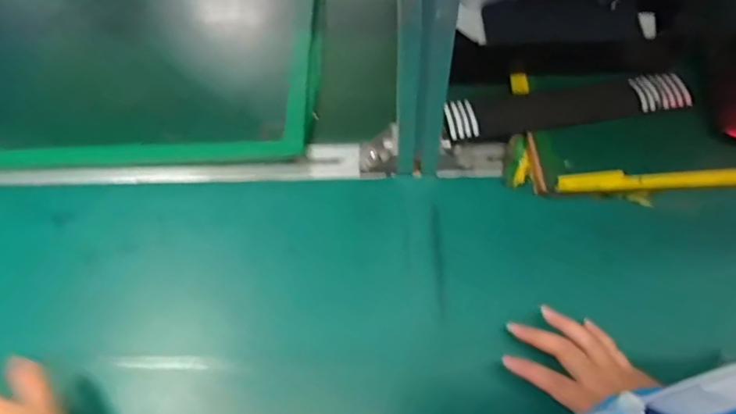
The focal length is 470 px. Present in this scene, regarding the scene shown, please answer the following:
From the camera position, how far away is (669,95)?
0.50 meters

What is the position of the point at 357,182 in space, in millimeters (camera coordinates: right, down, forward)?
(-11, -25, 488)

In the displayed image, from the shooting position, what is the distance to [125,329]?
1.441 ft

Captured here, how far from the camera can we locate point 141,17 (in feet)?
2.32

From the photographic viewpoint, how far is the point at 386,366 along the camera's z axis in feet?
1.44

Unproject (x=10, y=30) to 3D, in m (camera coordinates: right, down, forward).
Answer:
(-0.512, -0.253, 0.679)

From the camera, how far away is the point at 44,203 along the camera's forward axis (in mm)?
478

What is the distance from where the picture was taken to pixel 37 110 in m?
0.75

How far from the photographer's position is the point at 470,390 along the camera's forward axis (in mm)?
412

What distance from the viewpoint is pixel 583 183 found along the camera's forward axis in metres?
0.45

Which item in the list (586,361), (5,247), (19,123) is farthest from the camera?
(19,123)

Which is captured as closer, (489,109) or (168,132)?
(489,109)

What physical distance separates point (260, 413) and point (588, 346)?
282mm

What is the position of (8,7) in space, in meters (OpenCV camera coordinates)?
(-0.507, -0.282, 0.669)

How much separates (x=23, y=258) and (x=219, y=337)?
0.673 feet

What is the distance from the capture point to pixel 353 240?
482mm

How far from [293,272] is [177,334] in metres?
0.12

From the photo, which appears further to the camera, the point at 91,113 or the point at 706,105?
the point at 91,113

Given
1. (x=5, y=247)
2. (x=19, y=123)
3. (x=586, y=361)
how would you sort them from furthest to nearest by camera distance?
(x=19, y=123), (x=5, y=247), (x=586, y=361)

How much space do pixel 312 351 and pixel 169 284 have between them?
0.15 meters

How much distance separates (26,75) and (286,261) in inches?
21.99

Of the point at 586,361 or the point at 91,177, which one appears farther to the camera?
the point at 91,177

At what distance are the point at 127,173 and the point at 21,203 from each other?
0.335 ft
